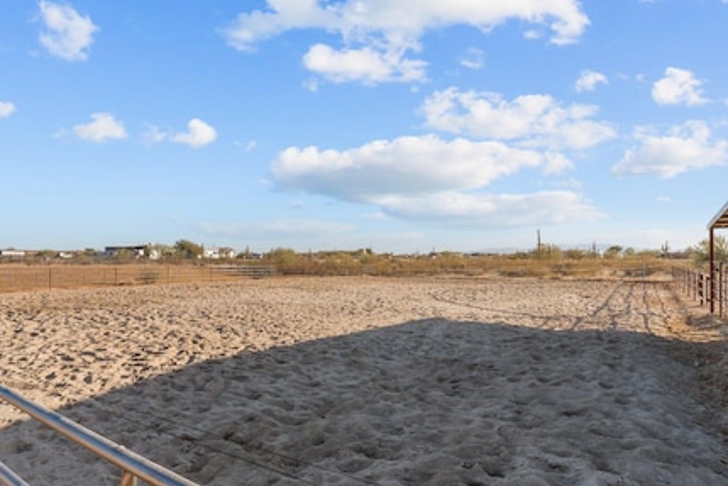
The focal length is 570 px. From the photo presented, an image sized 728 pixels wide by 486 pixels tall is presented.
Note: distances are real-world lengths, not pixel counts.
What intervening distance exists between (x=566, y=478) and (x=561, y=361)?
450 centimetres

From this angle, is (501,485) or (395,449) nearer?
(501,485)

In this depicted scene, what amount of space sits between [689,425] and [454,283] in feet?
80.9

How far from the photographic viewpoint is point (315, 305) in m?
16.6

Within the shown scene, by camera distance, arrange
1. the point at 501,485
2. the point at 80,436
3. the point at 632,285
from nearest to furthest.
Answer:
the point at 80,436 < the point at 501,485 < the point at 632,285

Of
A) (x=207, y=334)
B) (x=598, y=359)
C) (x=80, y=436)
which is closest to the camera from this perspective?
(x=80, y=436)

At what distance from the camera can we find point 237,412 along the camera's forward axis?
5873 millimetres

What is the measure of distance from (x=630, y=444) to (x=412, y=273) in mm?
35132

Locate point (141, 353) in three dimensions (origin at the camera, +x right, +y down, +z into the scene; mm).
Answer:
(-3485, 1731, 8641)

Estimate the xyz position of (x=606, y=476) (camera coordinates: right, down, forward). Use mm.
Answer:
(1793, 1743, 4302)

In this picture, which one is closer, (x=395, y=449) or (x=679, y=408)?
(x=395, y=449)

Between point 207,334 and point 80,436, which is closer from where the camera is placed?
point 80,436

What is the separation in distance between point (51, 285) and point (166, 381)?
2184 centimetres

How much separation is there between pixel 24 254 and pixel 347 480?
8036cm

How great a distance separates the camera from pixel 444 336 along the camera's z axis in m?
11.1

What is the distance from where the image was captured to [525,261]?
47582 mm

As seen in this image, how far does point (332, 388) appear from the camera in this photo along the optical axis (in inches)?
275

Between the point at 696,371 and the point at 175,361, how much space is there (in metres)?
7.58

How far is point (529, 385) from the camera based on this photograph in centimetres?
719

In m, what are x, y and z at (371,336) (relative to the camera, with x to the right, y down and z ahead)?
(0.13, 1.79, 10.82)

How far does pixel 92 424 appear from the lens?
18.1 feet

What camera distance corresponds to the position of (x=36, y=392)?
648 cm

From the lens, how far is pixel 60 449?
4786 millimetres
